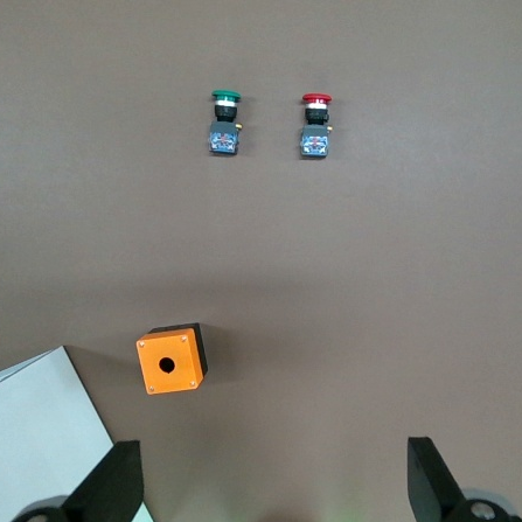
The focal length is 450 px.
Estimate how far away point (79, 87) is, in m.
0.609
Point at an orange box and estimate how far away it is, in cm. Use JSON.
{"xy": [171, 350], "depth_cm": 60.9}
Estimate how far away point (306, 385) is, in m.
0.678
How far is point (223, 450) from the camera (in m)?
0.703
